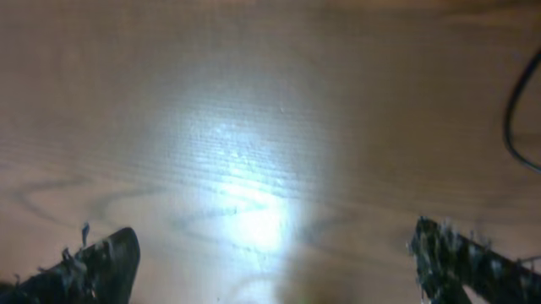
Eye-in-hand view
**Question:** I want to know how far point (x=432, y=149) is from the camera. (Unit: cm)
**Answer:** 23.5 cm.

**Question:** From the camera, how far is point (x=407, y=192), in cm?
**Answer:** I'd estimate 25.3 cm.

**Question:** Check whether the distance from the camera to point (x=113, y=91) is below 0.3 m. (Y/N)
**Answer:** Y

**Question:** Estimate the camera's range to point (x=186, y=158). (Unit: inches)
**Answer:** Roughly 10.5 in.

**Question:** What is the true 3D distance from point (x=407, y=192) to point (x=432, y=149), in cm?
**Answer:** Roughly 4.5 cm in a straight line.

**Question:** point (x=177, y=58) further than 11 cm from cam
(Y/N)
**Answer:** Y

